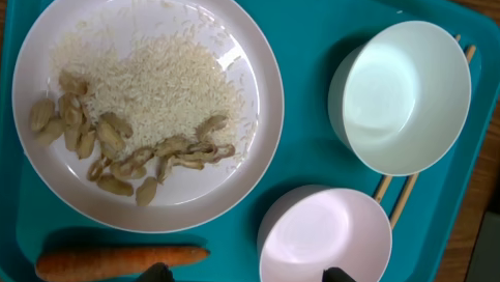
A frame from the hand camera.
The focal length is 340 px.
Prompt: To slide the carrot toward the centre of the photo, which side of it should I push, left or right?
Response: Left.

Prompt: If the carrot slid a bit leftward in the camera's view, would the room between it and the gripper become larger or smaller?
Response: Larger.

